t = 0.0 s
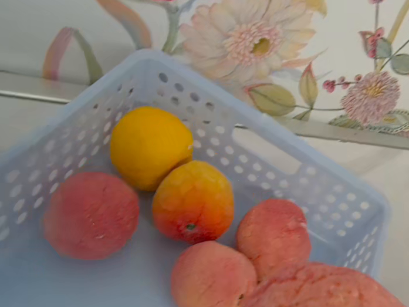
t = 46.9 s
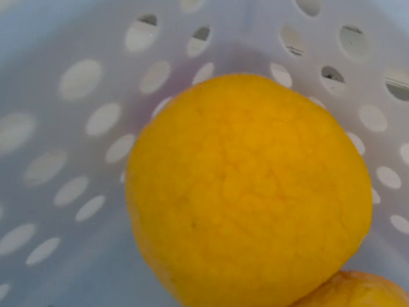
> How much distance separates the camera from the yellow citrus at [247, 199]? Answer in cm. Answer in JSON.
{"value_cm": 8.4}
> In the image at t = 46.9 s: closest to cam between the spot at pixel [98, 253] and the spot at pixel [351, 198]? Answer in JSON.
{"value": "spot at pixel [351, 198]"}
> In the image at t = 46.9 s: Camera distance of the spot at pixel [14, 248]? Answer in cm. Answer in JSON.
{"value_cm": 12.0}
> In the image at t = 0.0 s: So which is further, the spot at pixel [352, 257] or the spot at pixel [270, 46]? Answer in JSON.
{"value": "spot at pixel [270, 46]"}
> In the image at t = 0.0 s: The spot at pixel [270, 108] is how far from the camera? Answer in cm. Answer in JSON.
{"value_cm": 51.4}
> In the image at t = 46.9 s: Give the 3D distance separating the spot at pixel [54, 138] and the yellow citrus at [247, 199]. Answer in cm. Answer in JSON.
{"value_cm": 4.4}
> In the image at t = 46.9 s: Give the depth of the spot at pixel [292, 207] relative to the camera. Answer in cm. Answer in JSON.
{"value_cm": 8.3}
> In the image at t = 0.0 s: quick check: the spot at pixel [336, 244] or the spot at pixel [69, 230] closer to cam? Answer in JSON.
{"value": "spot at pixel [69, 230]"}
